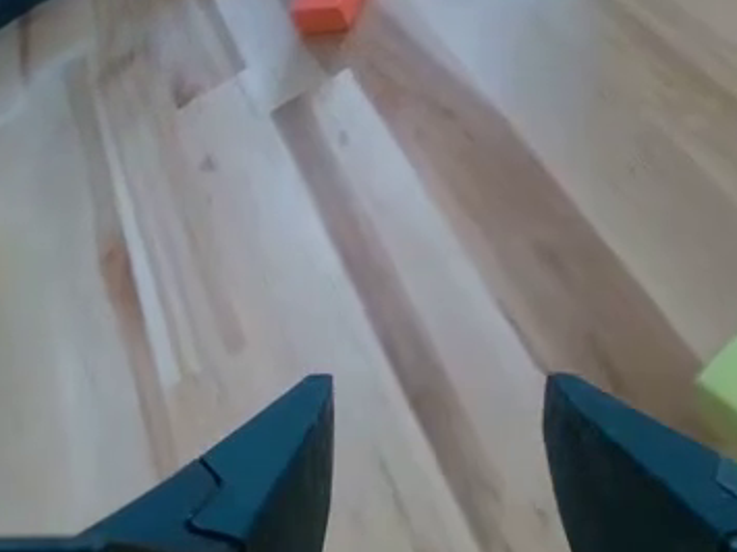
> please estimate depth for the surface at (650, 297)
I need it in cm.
22.4 cm.
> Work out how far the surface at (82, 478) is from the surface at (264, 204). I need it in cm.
13.6 cm.
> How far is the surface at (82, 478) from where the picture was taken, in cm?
26.6 cm.
